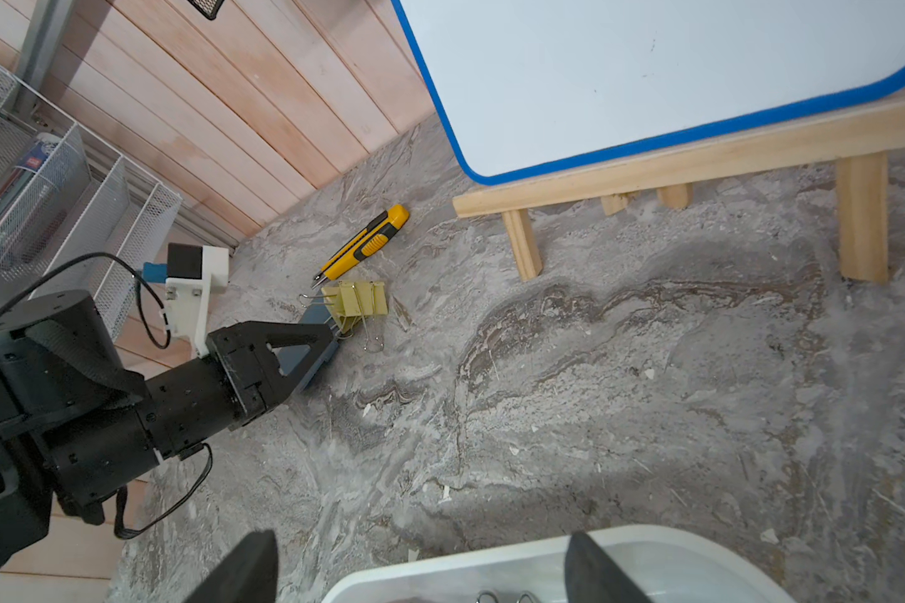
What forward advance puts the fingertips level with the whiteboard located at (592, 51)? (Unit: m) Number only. 0.174
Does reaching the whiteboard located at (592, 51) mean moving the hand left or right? right
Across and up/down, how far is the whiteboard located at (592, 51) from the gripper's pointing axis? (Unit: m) right by 0.082; up by 0.103
